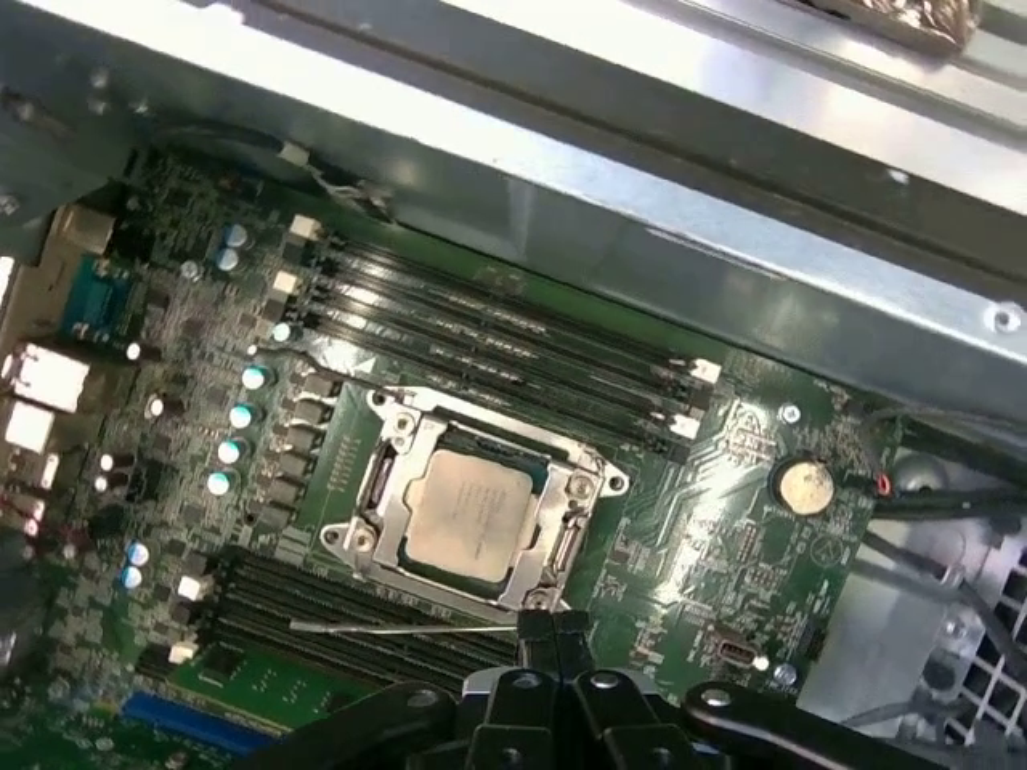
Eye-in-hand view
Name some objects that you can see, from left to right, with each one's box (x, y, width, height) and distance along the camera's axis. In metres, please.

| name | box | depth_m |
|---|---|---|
| green motherboard | [0, 154, 873, 614] | 0.237 |
| blue expansion slot | [122, 693, 154, 63] | 0.240 |
| black cable | [154, 120, 132, 34] | 0.177 |
| black RAM slot | [217, 549, 298, 115] | 0.238 |
| black RAM slot | [318, 270, 372, 134] | 0.235 |
| silver CPU processor | [321, 388, 308, 233] | 0.232 |
| black cable | [857, 406, 170, 70] | 0.236 |
| black cable | [863, 533, 164, 150] | 0.233 |
| black cable | [873, 489, 154, 32] | 0.247 |

